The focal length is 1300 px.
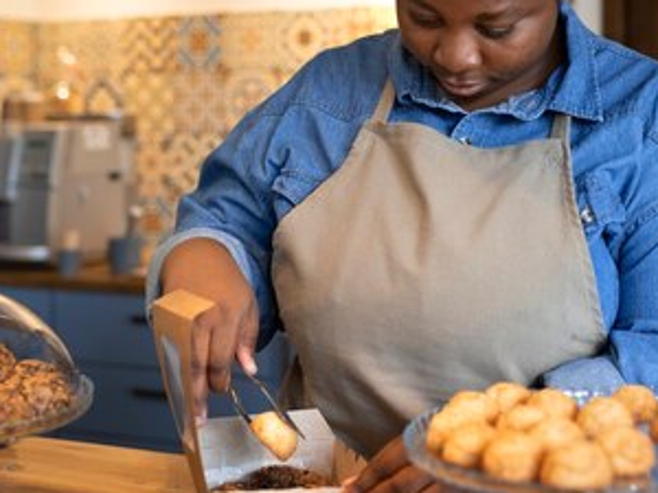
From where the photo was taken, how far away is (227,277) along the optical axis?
61.1 inches

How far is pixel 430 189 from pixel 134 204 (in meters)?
2.85

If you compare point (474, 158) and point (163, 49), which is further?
point (163, 49)

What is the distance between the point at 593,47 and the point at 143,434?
2.40 meters

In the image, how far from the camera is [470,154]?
153cm

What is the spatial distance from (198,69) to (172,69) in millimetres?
100

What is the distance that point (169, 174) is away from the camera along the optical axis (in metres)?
4.24

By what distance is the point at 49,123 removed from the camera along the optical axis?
407 centimetres

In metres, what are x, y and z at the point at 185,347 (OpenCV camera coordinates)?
(-0.14, 0.10, 1.29)

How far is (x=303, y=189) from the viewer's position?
5.37 ft

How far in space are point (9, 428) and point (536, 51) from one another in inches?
27.9

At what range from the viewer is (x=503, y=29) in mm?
1466

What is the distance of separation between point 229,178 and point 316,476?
1.66ft

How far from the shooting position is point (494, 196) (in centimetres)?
149

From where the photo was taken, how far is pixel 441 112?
5.32 ft

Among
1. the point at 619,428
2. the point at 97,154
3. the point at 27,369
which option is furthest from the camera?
the point at 97,154

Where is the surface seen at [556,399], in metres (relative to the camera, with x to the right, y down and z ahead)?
(0.21, 0.14, 1.17)

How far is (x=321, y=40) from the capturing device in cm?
394

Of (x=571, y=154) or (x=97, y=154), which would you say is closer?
(x=571, y=154)

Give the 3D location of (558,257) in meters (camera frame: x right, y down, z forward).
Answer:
(0.26, 0.01, 1.45)

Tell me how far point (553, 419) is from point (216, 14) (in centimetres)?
319

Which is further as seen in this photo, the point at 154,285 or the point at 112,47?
the point at 112,47

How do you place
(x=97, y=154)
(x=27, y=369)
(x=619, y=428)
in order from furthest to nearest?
1. (x=97, y=154)
2. (x=27, y=369)
3. (x=619, y=428)
